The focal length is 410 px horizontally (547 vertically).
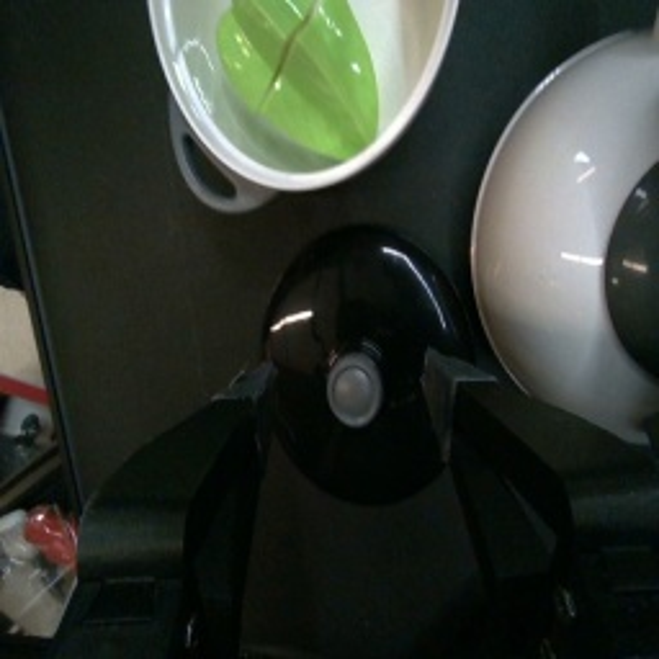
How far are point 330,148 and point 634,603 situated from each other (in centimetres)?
15.5

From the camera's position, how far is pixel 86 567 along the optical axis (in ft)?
0.229

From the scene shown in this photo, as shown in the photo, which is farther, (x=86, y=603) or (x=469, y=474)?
(x=469, y=474)

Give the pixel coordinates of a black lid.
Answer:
(359, 361)

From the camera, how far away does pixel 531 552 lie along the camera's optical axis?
104mm

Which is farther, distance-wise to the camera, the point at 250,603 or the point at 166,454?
the point at 250,603

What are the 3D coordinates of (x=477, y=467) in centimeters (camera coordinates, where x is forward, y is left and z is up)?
(11.8, -4.3, -3.0)

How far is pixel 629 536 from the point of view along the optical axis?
7.1 centimetres

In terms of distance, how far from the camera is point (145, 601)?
2.70 inches

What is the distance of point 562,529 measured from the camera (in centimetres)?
7.3

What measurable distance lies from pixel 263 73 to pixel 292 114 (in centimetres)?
1.8

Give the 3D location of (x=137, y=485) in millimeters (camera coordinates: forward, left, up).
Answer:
(77, 37, -22)

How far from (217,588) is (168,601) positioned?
0.116ft

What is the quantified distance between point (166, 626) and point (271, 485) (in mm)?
193

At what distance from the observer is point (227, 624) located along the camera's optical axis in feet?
0.323

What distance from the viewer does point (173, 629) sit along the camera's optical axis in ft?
0.214

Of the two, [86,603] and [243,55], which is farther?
[243,55]

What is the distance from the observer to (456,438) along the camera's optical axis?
12.3cm
